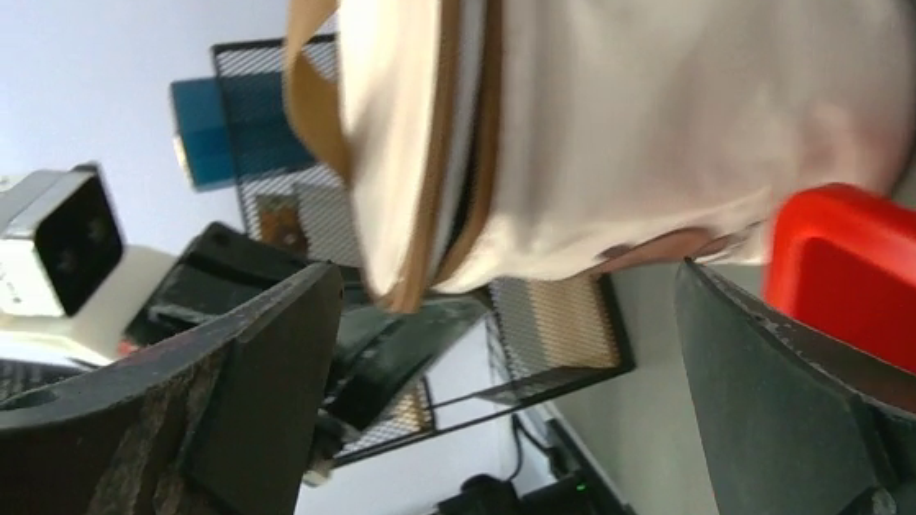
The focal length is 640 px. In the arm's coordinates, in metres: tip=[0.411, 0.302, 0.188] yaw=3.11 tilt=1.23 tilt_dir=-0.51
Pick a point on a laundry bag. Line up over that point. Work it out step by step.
Laundry bag: pixel (613, 43)
Going straight down, the gripper lands at: (812, 211)
Error right in the image ≈ -0.038 m
Error up in the image ≈ 0.043 m
Image right, in the arm's axes = (cos(yaw), sin(yaw)) = (cos(3.11), sin(3.11)) = (-1.000, 0.032)
Image up, in the arm's axes = (-sin(yaw), cos(yaw)) = (-0.032, -1.000)
Move = error right · image right + error up · image up = -0.038 · (-1.000, 0.032) + 0.043 · (-0.032, -1.000) = (0.037, -0.044) m
New position = tip + move = (0.411, 0.302) + (0.037, -0.044) = (0.448, 0.258) m
Length of the move = √(0.037² + (-0.044)²) = 0.057 m
Lined up before moving (within 0.02 m)? 0.057 ≥ 0.02, so no
